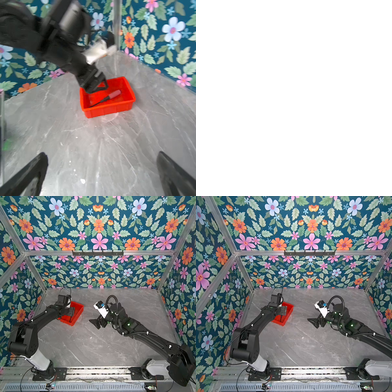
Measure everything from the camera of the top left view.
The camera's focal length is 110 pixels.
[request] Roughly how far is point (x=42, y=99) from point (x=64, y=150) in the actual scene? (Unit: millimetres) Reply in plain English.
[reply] 279 mm
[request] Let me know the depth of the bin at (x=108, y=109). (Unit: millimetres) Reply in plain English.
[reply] Roughly 410 mm.
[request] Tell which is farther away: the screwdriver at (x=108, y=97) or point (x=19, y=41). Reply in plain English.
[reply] That's the screwdriver at (x=108, y=97).
